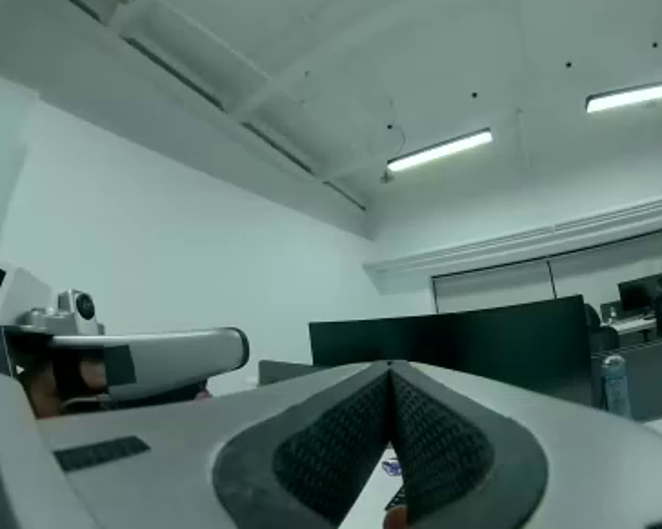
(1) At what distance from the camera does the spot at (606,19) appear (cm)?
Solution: Around 102.5 cm
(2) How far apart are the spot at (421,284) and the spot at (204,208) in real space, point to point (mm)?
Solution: Around 3144 mm
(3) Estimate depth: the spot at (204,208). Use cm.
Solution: Around 256.1 cm
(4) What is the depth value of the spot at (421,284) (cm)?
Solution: Around 412.6 cm
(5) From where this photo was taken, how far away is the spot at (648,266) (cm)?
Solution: Around 209.4 cm
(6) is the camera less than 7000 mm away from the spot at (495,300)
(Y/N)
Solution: Y
